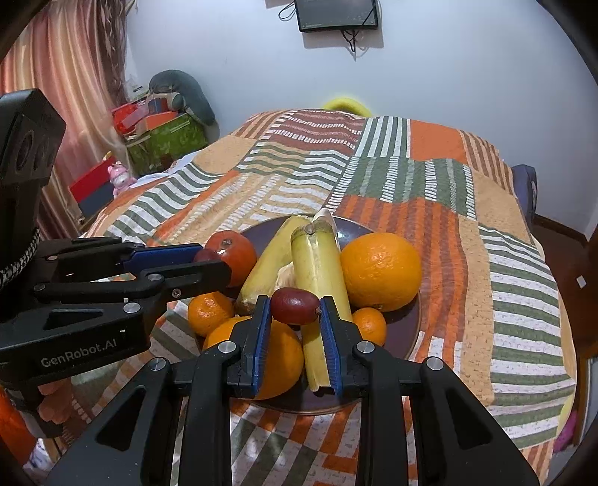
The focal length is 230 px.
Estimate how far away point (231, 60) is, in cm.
104.0
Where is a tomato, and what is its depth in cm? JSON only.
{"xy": [234, 248], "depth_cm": 18.4}
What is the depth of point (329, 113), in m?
0.498
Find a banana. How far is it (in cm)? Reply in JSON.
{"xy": [318, 269], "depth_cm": 14.2}
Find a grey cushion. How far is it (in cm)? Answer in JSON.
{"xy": [190, 92], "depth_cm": 115.4}
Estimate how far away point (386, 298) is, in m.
0.148
